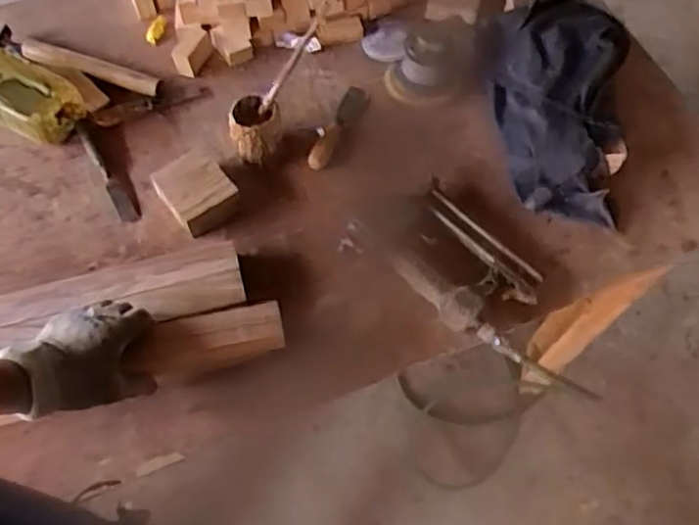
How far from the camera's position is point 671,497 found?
1.398m

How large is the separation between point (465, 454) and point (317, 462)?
1.125ft

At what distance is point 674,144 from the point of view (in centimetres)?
94.4

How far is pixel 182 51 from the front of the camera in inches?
38.16

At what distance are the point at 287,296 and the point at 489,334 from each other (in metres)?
0.260

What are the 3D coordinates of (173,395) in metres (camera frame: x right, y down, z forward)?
(-0.207, 0.156, 0.753)

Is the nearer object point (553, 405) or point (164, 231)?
point (164, 231)

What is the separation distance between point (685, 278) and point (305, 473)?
1.086 metres

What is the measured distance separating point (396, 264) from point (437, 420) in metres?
0.780

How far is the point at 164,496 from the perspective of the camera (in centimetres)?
138.0

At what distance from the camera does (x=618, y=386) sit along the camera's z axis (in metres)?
1.577

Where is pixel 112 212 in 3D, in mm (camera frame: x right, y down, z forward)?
(-321, -68, 867)

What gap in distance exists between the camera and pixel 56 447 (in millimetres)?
728

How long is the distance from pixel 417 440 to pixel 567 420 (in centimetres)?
36.0

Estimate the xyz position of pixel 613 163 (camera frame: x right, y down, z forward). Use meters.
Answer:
(0.363, -0.137, 0.880)

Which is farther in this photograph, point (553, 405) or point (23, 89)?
point (553, 405)

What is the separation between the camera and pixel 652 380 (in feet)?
5.139

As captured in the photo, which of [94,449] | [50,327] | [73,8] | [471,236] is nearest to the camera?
[50,327]

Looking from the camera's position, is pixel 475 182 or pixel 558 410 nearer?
pixel 475 182

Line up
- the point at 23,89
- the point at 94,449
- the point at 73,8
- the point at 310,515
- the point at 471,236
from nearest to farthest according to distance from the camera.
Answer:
the point at 94,449 < the point at 471,236 < the point at 23,89 < the point at 73,8 < the point at 310,515

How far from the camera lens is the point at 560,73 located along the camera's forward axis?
3.026 ft

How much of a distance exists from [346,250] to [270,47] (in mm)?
393

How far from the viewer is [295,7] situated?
3.206 ft
